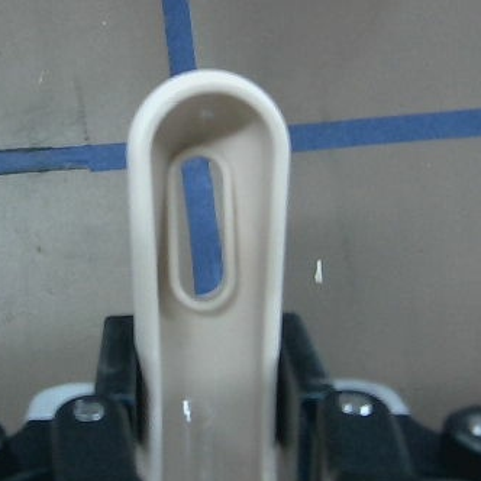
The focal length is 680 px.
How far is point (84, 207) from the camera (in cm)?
24.1
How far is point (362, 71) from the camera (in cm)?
24.8
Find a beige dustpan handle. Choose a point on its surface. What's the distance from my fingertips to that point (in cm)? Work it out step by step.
Where the fingertips would meet: at (204, 347), depth ≈ 15.9 cm
Beige dustpan handle: at (207, 348), depth ≈ 15.7 cm
Ahead = object depth - fingertip depth = 15.7 - 15.9 = -0.2 cm
Right of the fingertips ≈ 0.1 cm
Down from the fingertips ≈ 0.0 cm
Straight-line distance = sqrt(ahead^2 + right^2 + down^2) = sqrt((-0.2)^2 + 0.1^2 + 0.0^2) = 0.2 cm
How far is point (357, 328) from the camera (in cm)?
23.2
